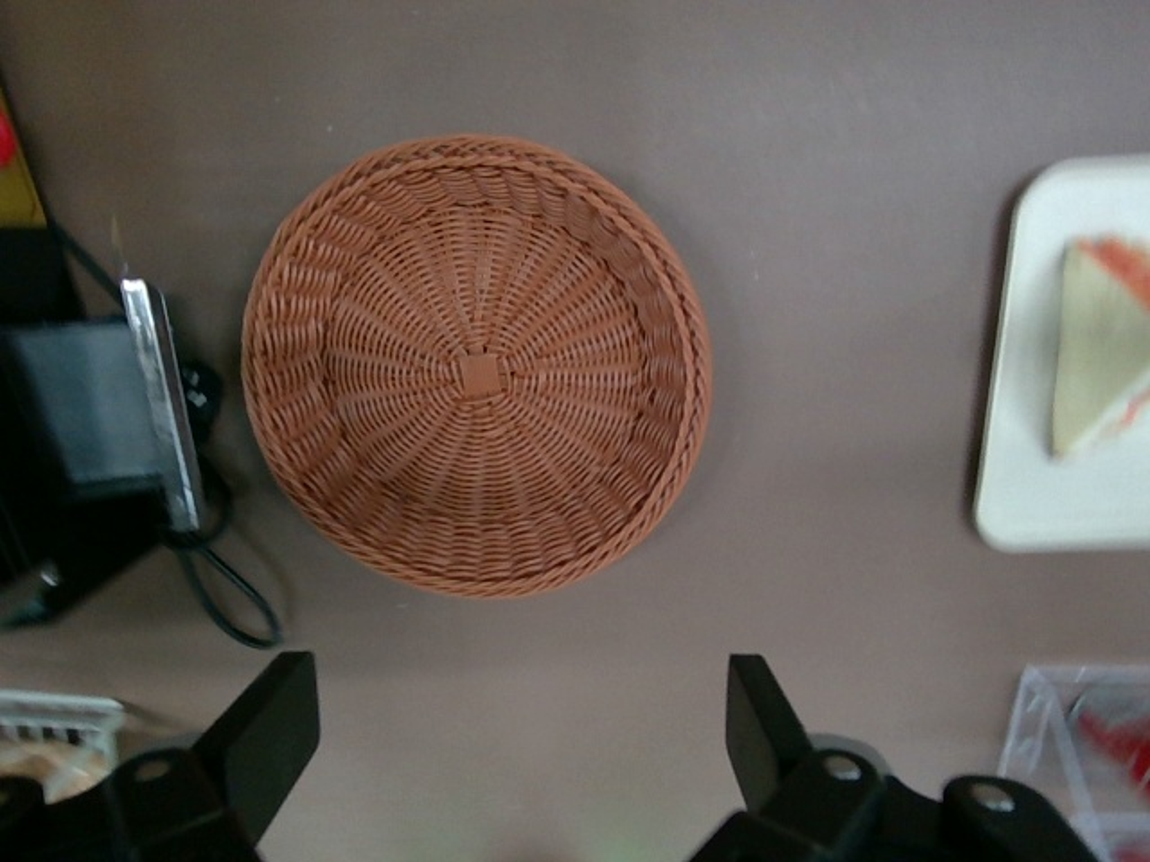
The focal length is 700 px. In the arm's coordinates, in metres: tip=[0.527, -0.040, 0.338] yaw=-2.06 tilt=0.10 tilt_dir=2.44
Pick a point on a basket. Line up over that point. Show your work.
Basket: pixel (477, 349)
Spot straight below the gripper: (568, 391)
Gap right in the image ≈ -0.062 m
Gap up in the image ≈ 0.031 m
Image right, in the arm's axes = (cos(yaw), sin(yaw)) = (cos(-2.06), sin(-2.06)) = (-0.470, -0.883)
Image up, in the arm's axes = (-sin(yaw), cos(yaw)) = (0.883, -0.470)
Move = gap right × image right + gap up × image up = -0.062 × (-0.470, -0.883) + 0.031 × (0.883, -0.470) = (0.057, 0.040) m
New position = tip + move = (0.527, -0.040) + (0.057, 0.040) = (0.584, 0.000) m
Length of the move = √(0.057² + 0.040²) = 0.070 m
Lined up already (within 0.02 m)? 0.070 ≥ 0.02, so no
